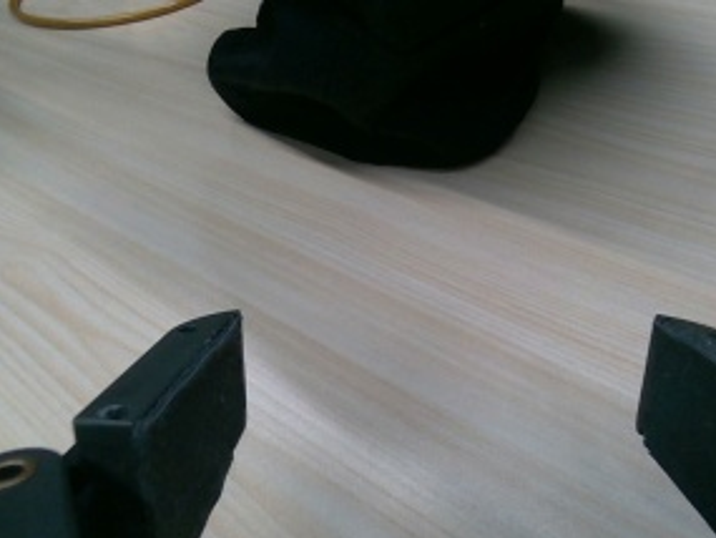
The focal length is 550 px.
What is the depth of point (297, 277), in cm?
18.8
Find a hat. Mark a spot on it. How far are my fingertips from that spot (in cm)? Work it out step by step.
Where the fingertips would meet: at (431, 333), depth ~ 11.2 cm
Hat: at (393, 76), depth ~ 19.9 cm
Forward = object depth - fingertip depth = 19.9 - 11.2 = 8.7 cm
Right of the fingertips ~ -0.7 cm
Down from the fingertips ~ -8.8 cm
Straight-line distance = sqrt(forward**2 + right**2 + down**2) = sqrt(8.7**2 + (-0.7)**2 + (-8.8)**2) = 12.4 cm
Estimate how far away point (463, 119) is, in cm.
22.1
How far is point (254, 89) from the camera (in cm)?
23.2
